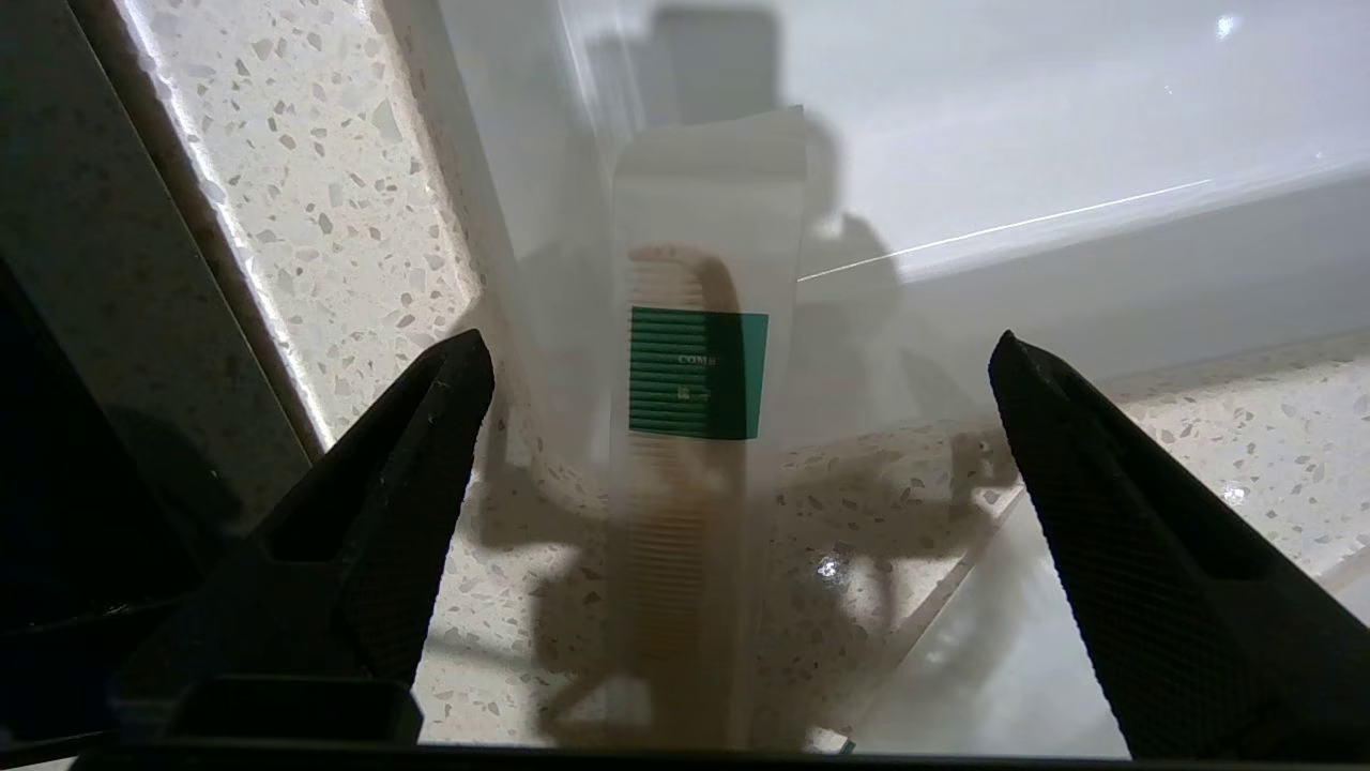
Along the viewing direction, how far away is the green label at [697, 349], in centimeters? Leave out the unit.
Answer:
14.7
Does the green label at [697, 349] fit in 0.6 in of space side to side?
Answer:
no
